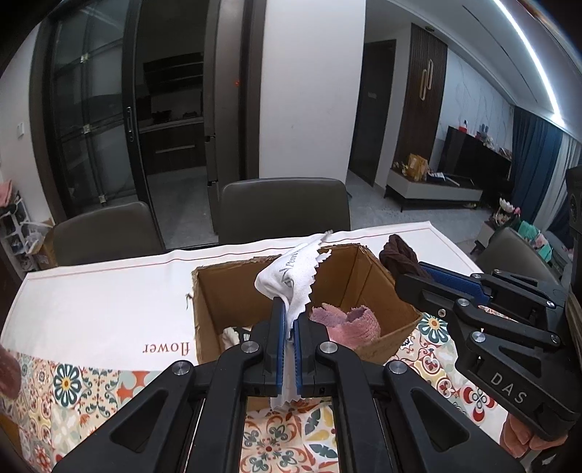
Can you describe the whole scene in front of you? My black gripper is over a table with a patterned cover, holding a white cloth above an open cardboard box that has a pink fabric item inside. Dark chairs stand around the table, and another black robot arm reaches in from the right with something dark brown at its end. Behind the table are glass-fronted cabinet doors, white walls and a doorway.
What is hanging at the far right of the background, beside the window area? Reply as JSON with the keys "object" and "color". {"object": "curtain", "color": "dark blue"}
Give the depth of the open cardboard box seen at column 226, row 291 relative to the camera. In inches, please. 11.2
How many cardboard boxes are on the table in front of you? One
